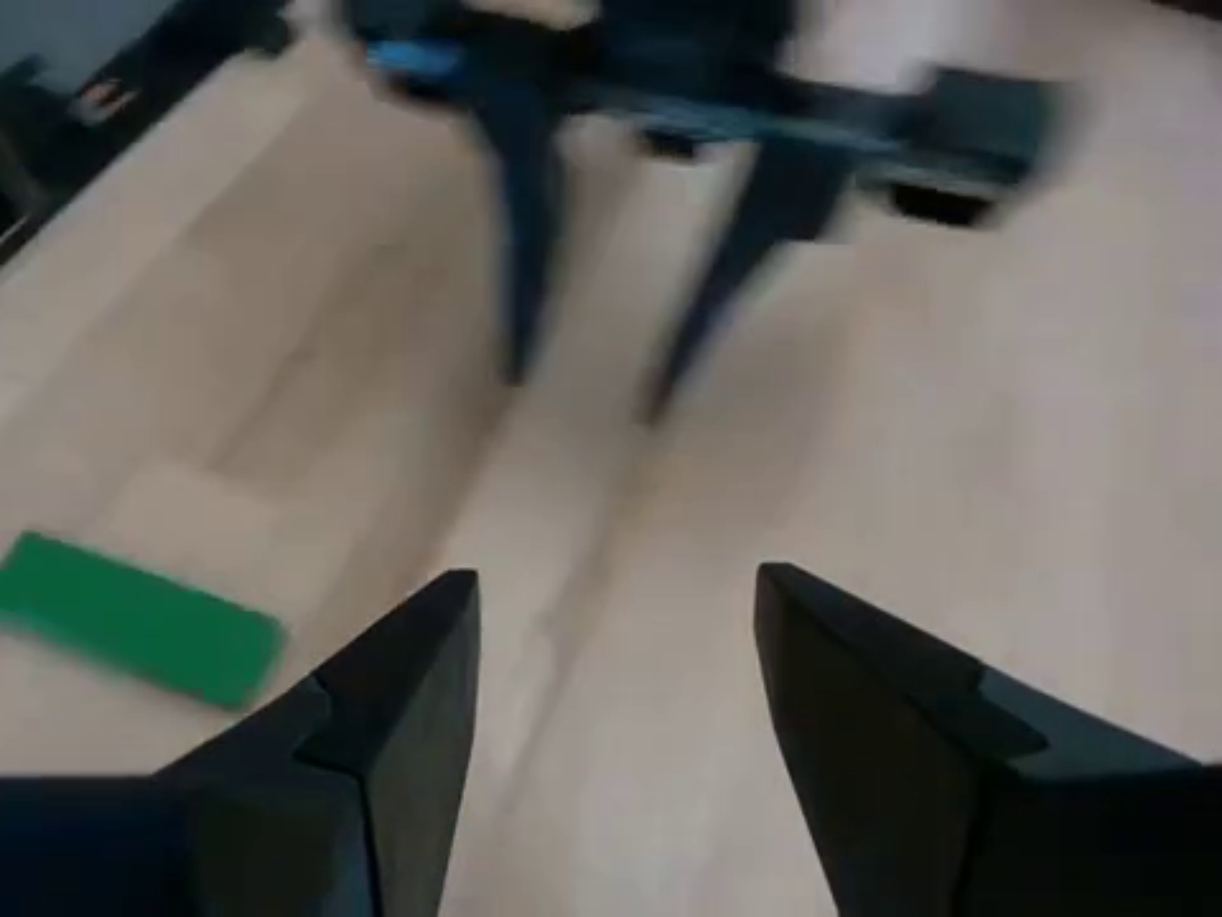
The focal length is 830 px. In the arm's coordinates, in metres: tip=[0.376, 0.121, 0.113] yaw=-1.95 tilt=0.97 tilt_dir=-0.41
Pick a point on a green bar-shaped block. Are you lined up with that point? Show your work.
Green bar-shaped block: pixel (108, 610)
Going straight down, the gripper lands at: (548, 807)
Gap right in the picture ≈ -0.112 m
Gap up in the picture ≈ 0.040 m
Picture right, in the arm's axes = (cos(yaw), sin(yaw)) = (cos(-1.95), sin(-1.95)) = (-0.370, -0.929)
Picture up, in the arm's axes = (-sin(yaw), cos(yaw)) = (0.929, -0.370)
Move = gap right × picture right + gap up × picture up = -0.112 × (-0.370, -0.929) + 0.040 × (0.929, -0.370) = (0.079, 0.089) m
Target = tip + move = (0.376, 0.121) + (0.079, 0.089) = (0.455, 0.210) m
Length of the move = √(0.079² + 0.089²) = 0.119 m
Lined up (within 0.02 m)? 0.119 ≥ 0.02, so no
